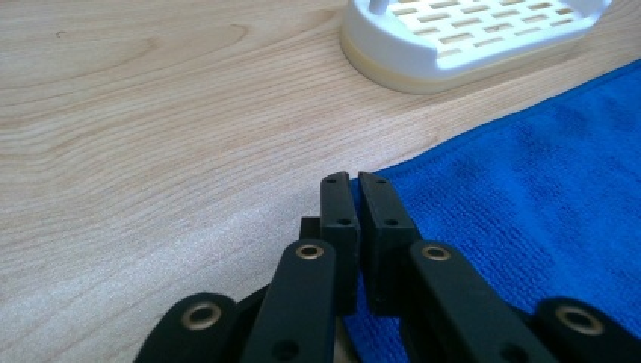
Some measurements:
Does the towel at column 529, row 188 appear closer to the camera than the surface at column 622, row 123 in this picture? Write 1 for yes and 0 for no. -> 1
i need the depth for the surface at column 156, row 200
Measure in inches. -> 4.3 in
